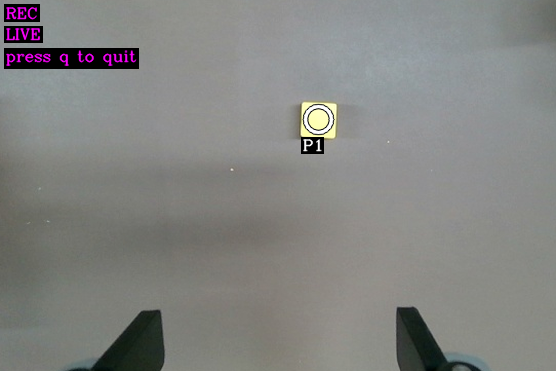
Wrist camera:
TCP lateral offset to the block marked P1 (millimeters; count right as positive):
32
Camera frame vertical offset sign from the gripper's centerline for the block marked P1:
up
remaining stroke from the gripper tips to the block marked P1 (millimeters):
412
